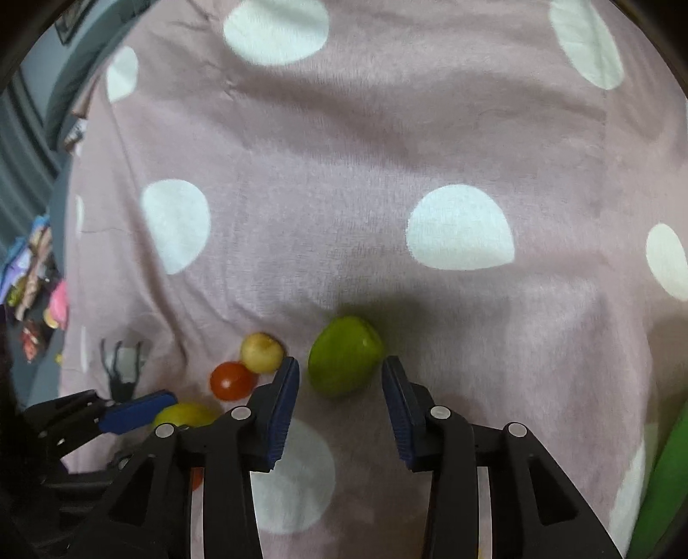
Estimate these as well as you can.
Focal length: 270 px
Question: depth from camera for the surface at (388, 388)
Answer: 0.10 m.

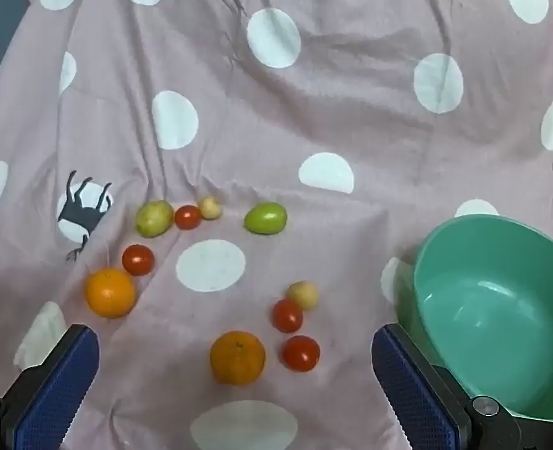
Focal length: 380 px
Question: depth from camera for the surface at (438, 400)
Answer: 0.07 m.

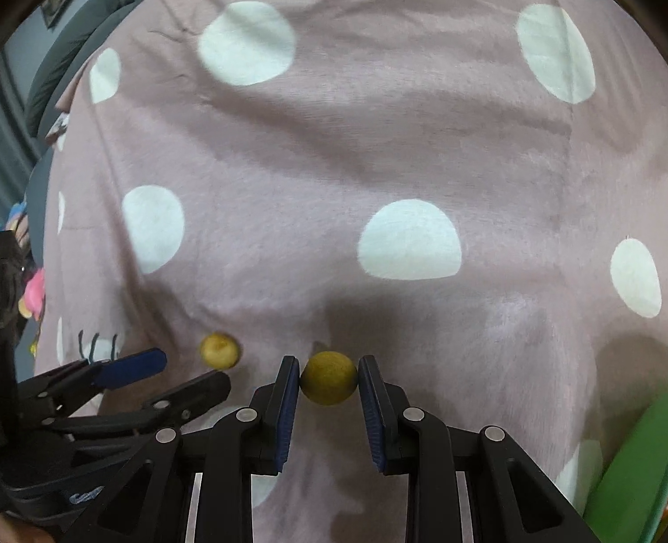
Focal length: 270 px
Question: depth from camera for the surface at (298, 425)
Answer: 0.14 m.

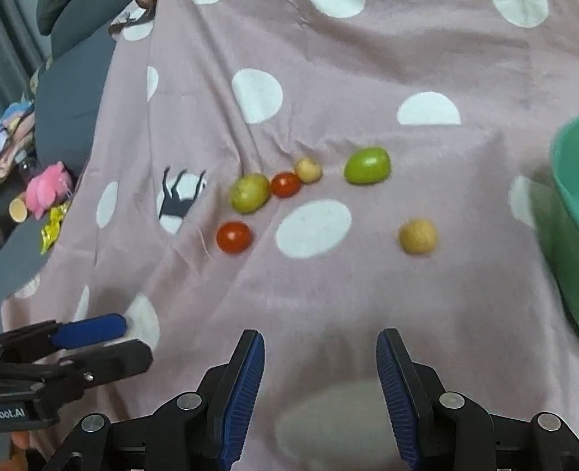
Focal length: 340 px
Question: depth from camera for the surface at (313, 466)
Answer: 0.13 m.

